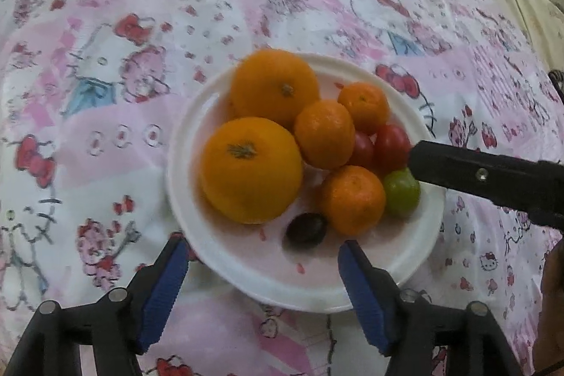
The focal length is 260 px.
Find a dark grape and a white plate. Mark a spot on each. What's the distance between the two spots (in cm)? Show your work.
Dark grape: at (305, 228), depth ≈ 16.0 cm
White plate: at (243, 264), depth ≈ 14.3 cm
Offset across the image ≈ 4.1 cm
Depth offset = 16.0 - 14.3 = 1.7 cm
Straight-line distance = √(offset across the image² + depth offset²) = √(4.1² + 1.7²) = 4.4 cm
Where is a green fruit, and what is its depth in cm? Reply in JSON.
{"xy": [402, 191], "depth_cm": 15.8}
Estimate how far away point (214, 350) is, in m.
0.135
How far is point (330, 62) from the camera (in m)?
0.209
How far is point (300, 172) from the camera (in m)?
0.148
